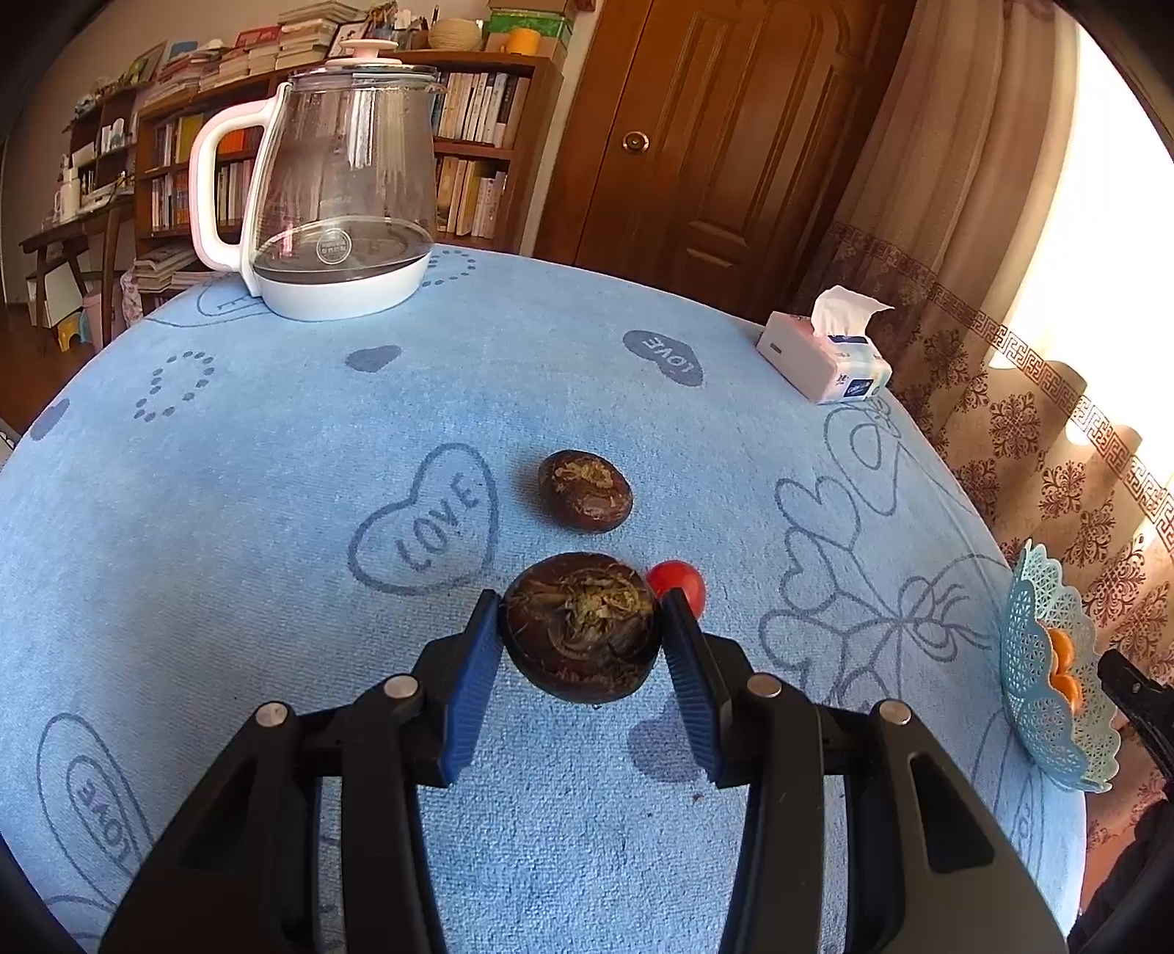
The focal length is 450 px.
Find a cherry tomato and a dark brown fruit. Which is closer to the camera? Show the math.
Cherry tomato: pixel (674, 574), depth ≈ 16.1 cm
Dark brown fruit: pixel (577, 614), depth ≈ 10.5 cm
Compare the depths: 10.5 < 16.1
Answer: dark brown fruit
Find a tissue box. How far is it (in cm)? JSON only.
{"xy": [825, 369], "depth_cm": 34.2}
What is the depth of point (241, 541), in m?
0.141
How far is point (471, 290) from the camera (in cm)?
33.5
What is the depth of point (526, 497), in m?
0.201
